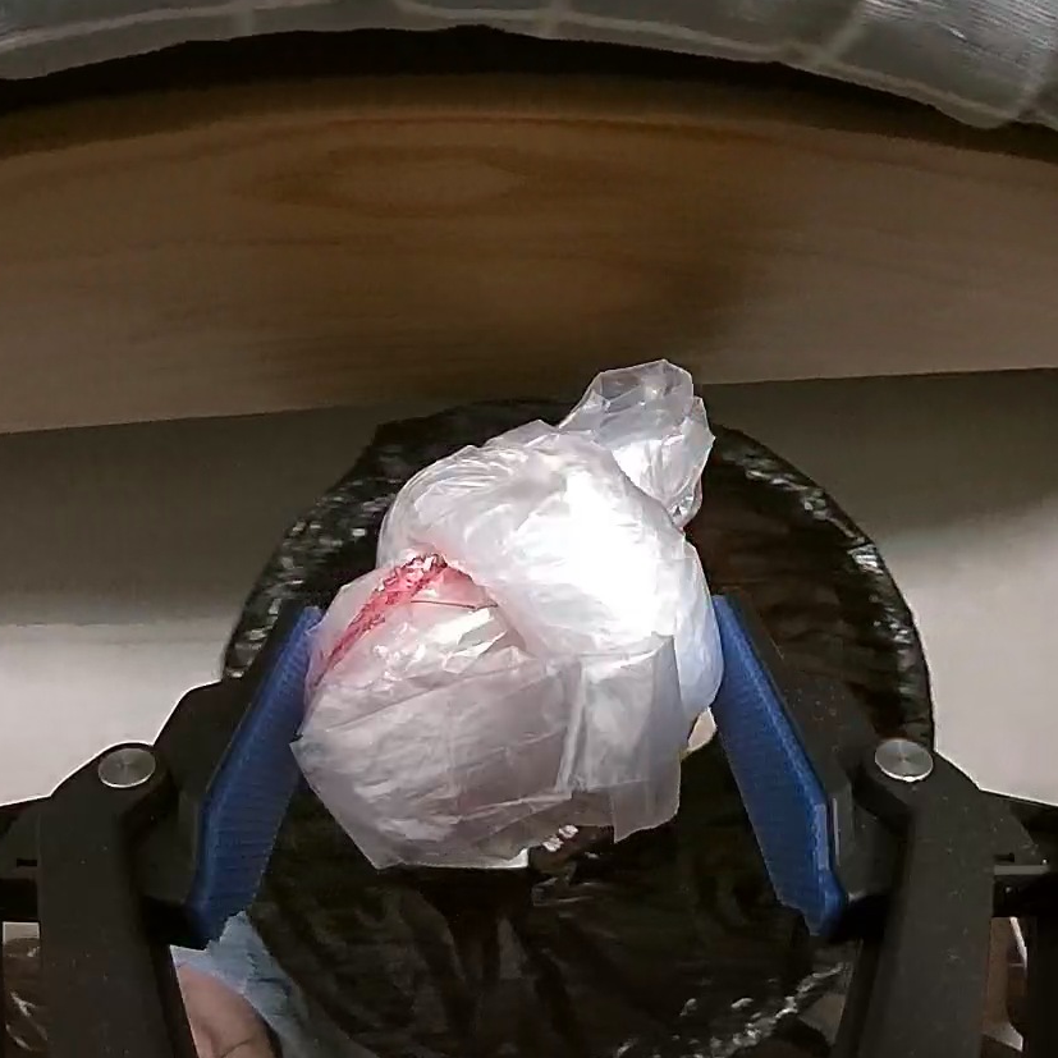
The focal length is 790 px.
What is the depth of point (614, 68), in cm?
15.2
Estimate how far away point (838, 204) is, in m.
0.195
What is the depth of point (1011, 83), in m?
0.116
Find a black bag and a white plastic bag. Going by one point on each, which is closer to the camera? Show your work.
Black bag: pixel (599, 974), depth ≈ 29.4 cm
White plastic bag: pixel (521, 668), depth ≈ 9.2 cm
Comparison: 9.2 < 29.4
Answer: white plastic bag
